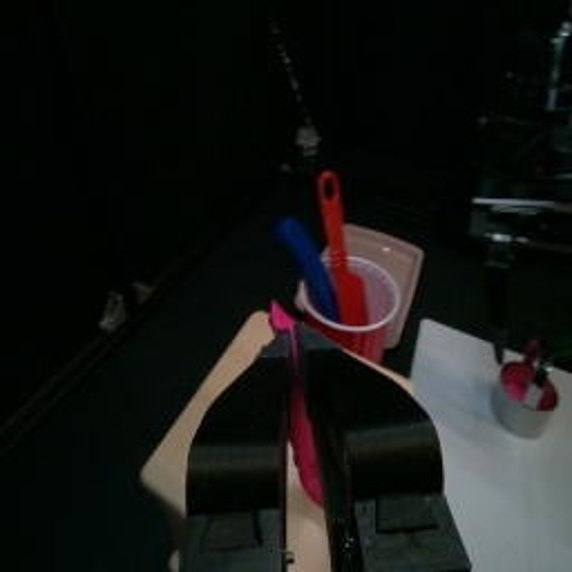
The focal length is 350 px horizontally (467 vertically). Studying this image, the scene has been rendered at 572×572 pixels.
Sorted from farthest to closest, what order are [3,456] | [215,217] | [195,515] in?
[215,217] > [3,456] > [195,515]

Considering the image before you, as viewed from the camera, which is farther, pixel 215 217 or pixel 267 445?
pixel 215 217

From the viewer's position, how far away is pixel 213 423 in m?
0.08

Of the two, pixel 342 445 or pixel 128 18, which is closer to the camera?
pixel 342 445

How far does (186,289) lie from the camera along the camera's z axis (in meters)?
0.52

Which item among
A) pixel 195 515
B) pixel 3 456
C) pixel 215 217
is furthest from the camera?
pixel 215 217

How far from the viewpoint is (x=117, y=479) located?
0.34 metres

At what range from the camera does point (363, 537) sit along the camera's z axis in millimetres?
67

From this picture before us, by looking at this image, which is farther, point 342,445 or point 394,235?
point 394,235

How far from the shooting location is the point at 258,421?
79 millimetres

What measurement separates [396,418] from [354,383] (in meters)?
0.02

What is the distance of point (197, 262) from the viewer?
0.57 m

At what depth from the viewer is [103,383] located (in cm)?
40.9

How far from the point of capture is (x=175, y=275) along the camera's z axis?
52.9 cm

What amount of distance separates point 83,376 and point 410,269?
47.2 centimetres

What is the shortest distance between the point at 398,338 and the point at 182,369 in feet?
0.90

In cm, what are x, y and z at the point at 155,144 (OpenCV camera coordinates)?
(-17.8, -14.5, 47.2)

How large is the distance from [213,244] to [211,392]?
363mm

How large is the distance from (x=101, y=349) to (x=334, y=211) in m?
0.31

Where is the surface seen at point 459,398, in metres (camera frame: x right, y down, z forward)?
(0.197, 0.096, 0.395)

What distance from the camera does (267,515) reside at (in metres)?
0.07

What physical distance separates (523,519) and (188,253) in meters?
0.49

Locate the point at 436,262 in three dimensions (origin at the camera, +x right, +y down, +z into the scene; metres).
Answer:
(0.251, -0.030, 0.579)
